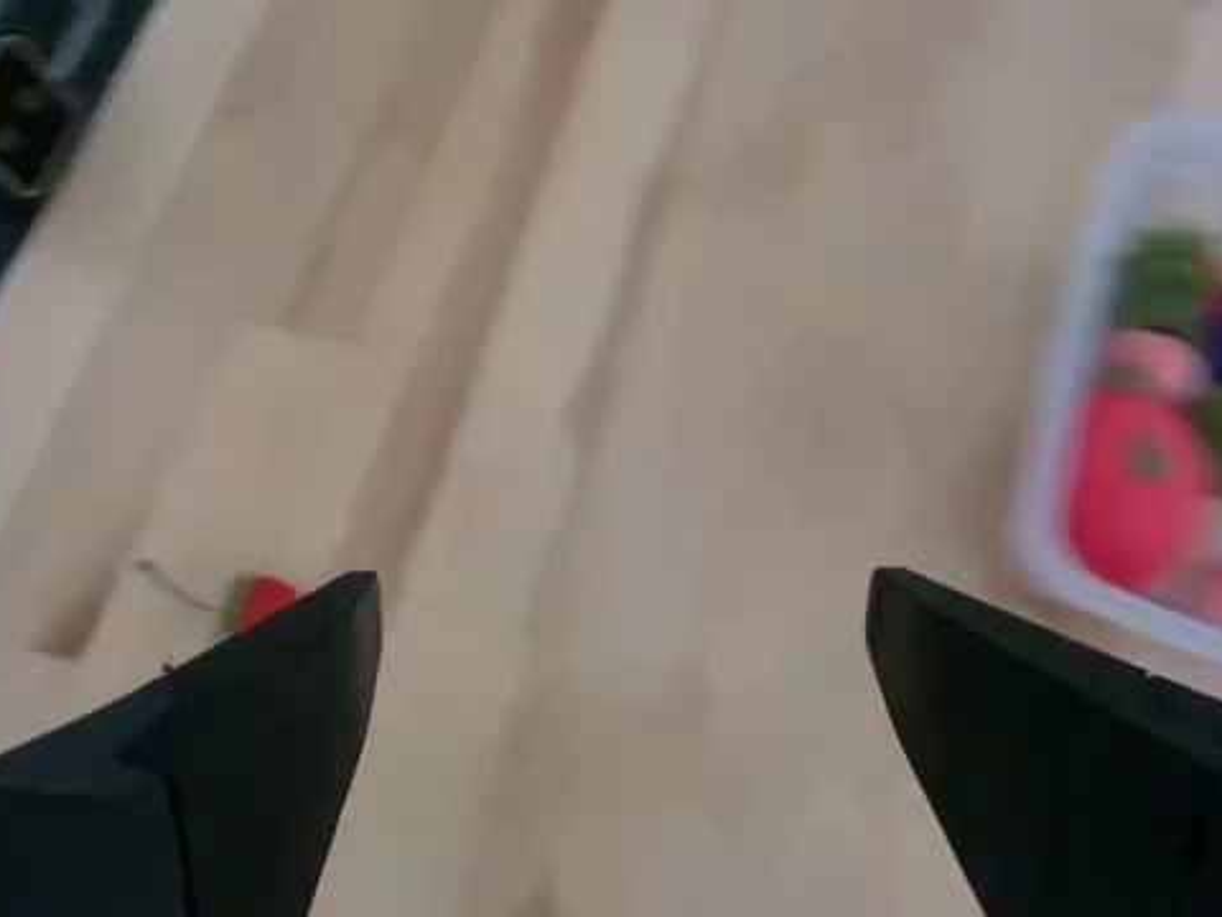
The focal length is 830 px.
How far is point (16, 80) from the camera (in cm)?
29.0
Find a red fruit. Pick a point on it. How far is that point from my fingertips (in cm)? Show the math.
Where the fingertips would meet: at (623, 606), depth ≈ 10.9 cm
Red fruit: at (1141, 495), depth ≈ 23.5 cm
Ahead = object depth - fingertip depth = 23.5 - 10.9 = 12.6 cm
Right of the fingertips ≈ 16.1 cm
Down from the fingertips ≈ -1.0 cm
Distance = √(ahead² + right² + down²) = √(12.6² + 16.1² + (-1.0)²) = 20.5 cm
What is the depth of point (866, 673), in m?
0.269
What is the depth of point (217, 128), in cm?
32.9
